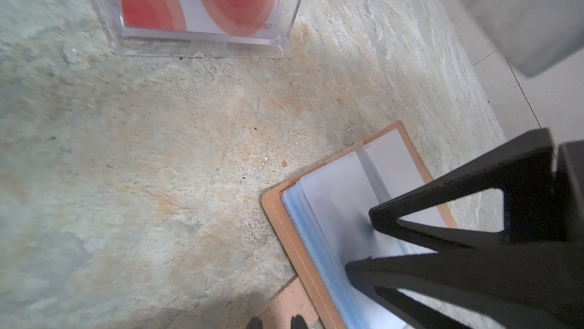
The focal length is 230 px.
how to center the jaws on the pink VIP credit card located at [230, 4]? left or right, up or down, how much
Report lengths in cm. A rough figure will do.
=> left by 3; up by 12
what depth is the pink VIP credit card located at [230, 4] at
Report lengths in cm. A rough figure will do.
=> 13
